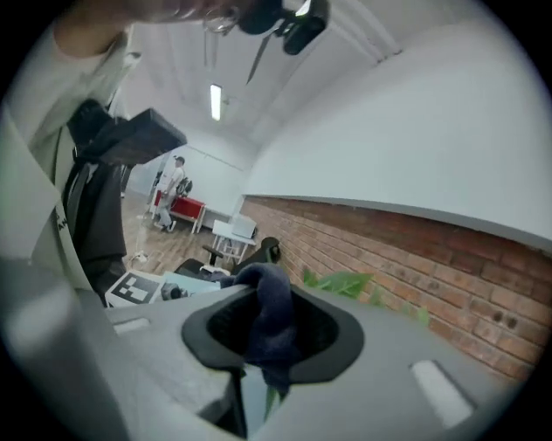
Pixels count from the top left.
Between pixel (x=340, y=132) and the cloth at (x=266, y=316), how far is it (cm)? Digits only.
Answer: 110.8
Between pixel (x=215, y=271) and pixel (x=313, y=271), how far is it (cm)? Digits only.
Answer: 86.6
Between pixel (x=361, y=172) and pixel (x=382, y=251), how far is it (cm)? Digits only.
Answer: 38.7
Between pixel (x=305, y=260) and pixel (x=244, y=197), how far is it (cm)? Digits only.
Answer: 333.5
